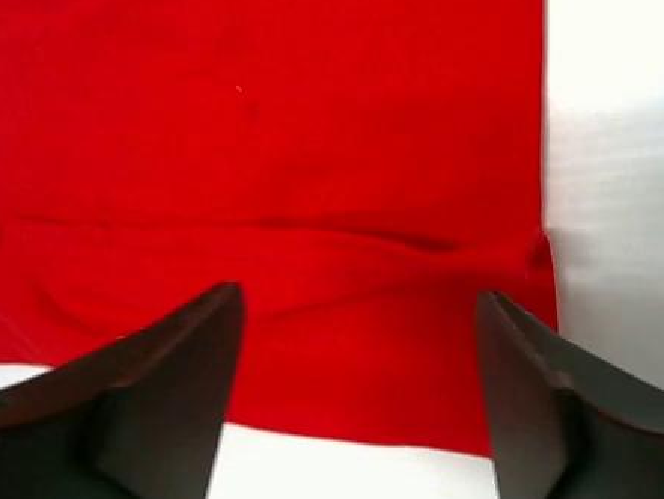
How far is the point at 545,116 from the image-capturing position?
18.3 centimetres

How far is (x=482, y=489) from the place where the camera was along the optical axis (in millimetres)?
240

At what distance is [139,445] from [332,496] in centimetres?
21.3

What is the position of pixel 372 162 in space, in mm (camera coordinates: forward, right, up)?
(219, 15, 33)

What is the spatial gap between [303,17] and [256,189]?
0.236 ft

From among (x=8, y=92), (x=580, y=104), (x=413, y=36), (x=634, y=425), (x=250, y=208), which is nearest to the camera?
(x=634, y=425)

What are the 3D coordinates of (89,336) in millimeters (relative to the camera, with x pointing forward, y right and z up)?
(323, -128, -46)

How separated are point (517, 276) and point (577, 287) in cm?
2.1

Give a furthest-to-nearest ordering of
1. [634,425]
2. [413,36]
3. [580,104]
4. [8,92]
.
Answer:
[8,92] → [413,36] → [580,104] → [634,425]

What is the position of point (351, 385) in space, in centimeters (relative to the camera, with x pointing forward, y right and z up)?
(25.3, 0.9, -5.8)

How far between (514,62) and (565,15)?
20 mm

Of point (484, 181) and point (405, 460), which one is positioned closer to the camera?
point (484, 181)

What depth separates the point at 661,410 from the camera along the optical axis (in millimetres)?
72

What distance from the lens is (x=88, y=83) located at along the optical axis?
0.28 meters

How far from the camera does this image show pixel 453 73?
0.636 feet

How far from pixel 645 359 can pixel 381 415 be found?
0.11 meters

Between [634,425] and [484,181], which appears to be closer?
[634,425]

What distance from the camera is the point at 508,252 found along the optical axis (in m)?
0.20

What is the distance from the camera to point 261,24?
0.739 ft

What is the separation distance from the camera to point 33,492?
66mm

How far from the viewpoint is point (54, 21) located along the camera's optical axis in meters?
0.28

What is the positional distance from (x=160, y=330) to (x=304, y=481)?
7.86 inches

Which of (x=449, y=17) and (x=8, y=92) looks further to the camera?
(x=8, y=92)
